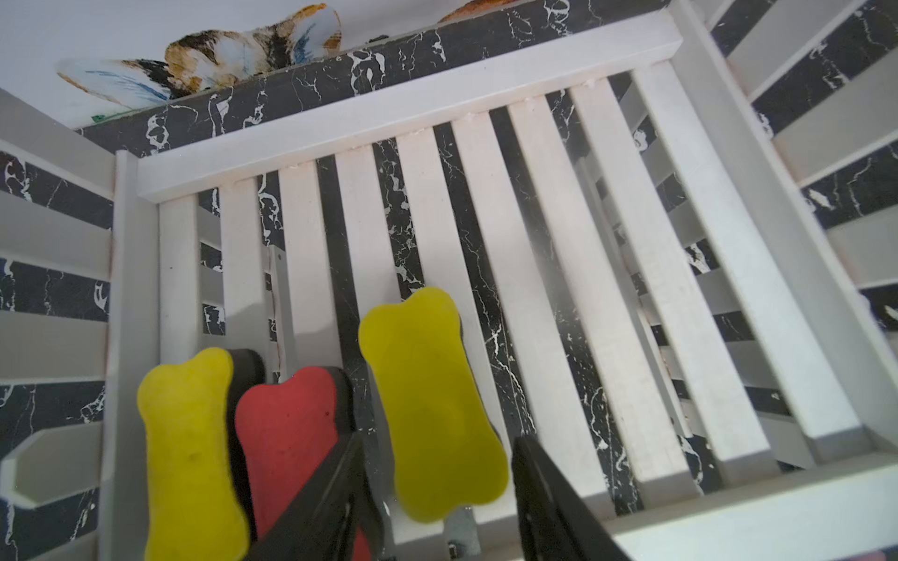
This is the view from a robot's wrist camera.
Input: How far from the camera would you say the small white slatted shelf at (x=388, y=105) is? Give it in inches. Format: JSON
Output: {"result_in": 6.0}
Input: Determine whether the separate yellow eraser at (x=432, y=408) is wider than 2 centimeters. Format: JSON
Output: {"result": true}
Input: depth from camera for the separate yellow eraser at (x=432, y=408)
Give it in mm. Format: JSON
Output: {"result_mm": 108}
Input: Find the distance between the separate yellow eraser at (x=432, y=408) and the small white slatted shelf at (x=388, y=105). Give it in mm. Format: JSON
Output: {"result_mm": 130}
